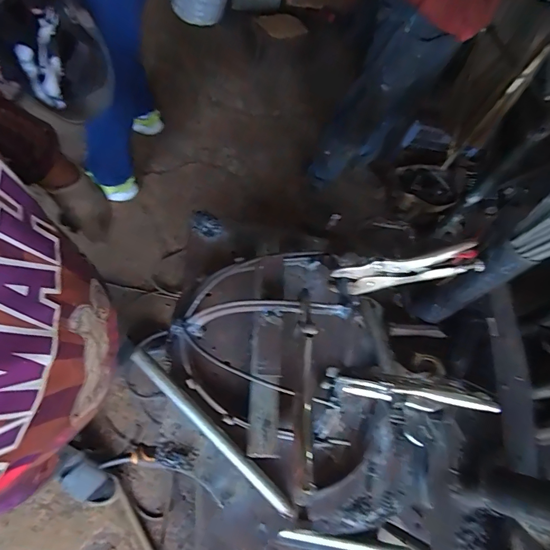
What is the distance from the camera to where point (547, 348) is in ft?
2.070

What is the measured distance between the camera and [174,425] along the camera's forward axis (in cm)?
46.4

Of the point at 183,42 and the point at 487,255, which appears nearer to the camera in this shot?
the point at 487,255

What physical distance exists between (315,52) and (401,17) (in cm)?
110.1

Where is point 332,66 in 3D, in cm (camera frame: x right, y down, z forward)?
(28.8, -104.6, 203.8)

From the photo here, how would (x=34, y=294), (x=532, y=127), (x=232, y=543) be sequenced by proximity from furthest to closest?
1. (x=532, y=127)
2. (x=232, y=543)
3. (x=34, y=294)

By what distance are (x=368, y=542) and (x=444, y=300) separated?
1.544 ft

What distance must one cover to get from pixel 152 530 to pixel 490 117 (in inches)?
63.66

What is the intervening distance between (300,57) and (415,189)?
0.917 metres

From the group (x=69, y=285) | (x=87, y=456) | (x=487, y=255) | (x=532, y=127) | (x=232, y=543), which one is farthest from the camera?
(x=532, y=127)

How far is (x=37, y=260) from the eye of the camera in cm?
29.9

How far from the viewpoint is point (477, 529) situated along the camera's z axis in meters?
0.539

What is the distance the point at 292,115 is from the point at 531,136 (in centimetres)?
106.9

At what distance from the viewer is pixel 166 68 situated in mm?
1853

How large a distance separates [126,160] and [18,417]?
1.358m

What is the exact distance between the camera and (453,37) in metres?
1.068

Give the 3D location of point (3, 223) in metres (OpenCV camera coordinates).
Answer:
(-0.177, -0.034, 0.264)

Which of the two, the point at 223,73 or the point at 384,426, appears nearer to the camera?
the point at 384,426

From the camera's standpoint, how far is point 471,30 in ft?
3.466

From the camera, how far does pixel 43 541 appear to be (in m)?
1.029

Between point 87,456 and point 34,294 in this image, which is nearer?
point 34,294

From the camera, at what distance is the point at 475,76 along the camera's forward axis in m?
1.405

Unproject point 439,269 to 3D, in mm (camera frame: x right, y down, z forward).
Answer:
(202, -6, 497)
